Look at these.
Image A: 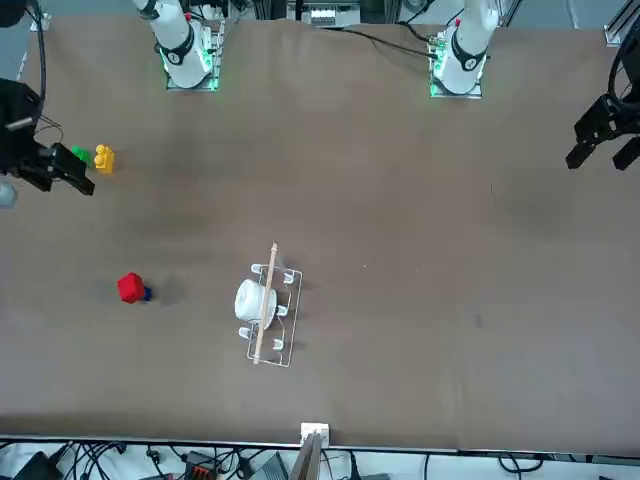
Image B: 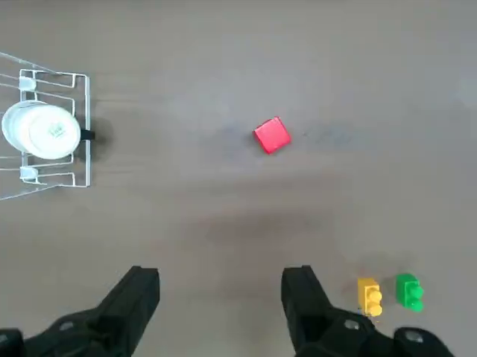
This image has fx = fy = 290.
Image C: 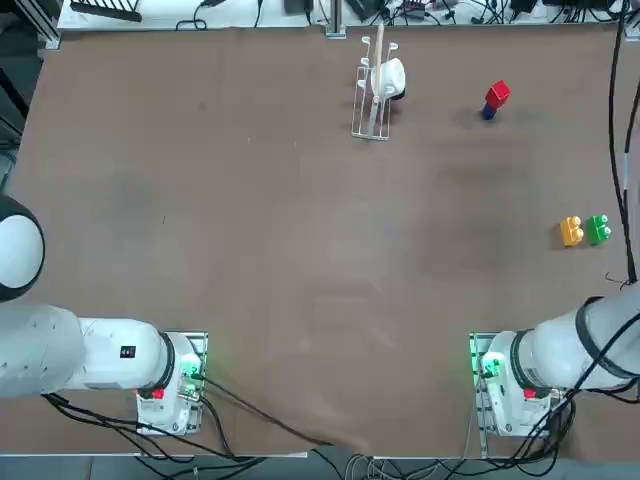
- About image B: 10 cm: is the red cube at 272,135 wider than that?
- No
